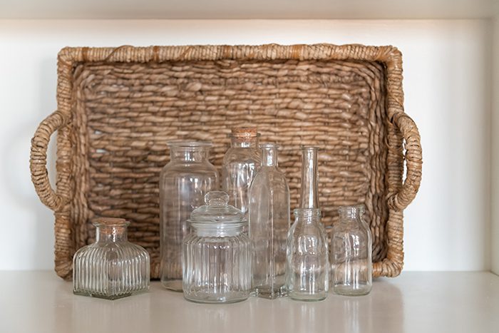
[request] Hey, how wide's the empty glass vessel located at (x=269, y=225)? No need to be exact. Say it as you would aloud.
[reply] five centimetres
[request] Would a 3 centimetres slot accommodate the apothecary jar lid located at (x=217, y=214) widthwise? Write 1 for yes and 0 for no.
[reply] 0
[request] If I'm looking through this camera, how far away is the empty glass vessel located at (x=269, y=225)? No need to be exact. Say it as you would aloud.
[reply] one hundred thirty-seven centimetres
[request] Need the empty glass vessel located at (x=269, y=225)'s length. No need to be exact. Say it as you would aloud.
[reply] twenty centimetres
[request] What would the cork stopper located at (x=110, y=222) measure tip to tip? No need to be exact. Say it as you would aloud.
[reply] five centimetres
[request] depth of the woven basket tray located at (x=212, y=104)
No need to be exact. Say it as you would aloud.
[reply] one hundred fifty-three centimetres
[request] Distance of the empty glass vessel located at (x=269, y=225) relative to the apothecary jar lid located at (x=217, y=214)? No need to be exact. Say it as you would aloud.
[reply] eight centimetres
